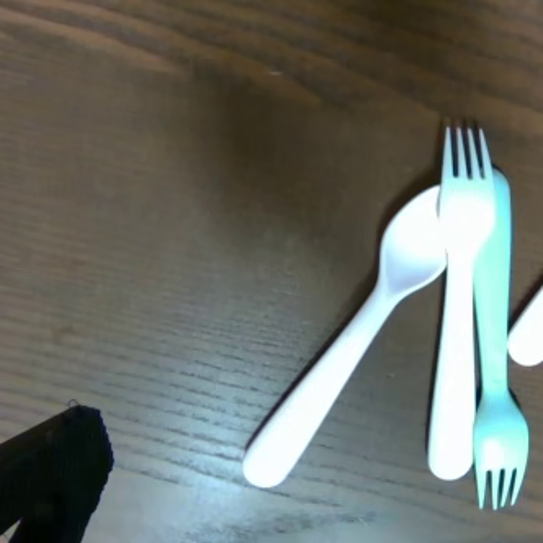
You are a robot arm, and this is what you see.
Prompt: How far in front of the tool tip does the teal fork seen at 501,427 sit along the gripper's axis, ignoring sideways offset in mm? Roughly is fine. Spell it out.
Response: one hundred ten millimetres

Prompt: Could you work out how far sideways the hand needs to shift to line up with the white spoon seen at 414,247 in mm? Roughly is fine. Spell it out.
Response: right: twenty-nine millimetres

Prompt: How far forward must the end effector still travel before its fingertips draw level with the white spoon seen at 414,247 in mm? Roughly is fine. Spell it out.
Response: one hundred forty-three millimetres

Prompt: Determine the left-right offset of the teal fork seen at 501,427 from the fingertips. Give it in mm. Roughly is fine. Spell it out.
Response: right: sixty-nine millimetres

